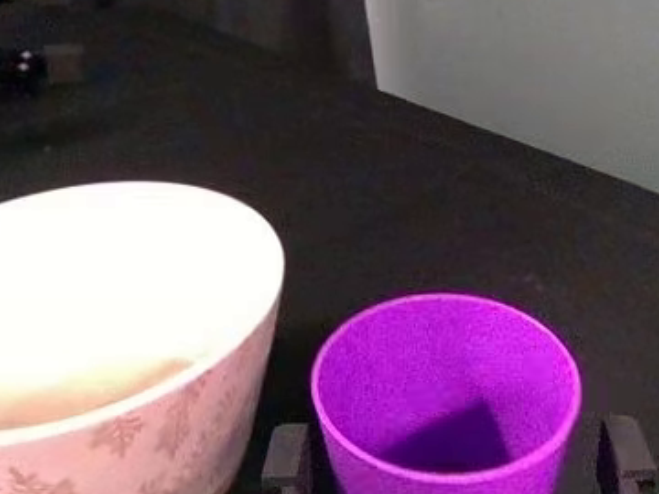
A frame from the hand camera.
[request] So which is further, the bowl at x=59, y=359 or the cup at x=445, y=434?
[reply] bowl
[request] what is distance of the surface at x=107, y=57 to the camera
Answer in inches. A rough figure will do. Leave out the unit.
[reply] 28
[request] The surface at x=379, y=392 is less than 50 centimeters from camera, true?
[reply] Yes.
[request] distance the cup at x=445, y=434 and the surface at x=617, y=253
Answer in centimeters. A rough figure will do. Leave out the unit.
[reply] 18
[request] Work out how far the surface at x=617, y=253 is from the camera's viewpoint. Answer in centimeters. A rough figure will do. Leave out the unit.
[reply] 36
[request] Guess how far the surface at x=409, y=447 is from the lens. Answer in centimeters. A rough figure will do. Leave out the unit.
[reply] 23
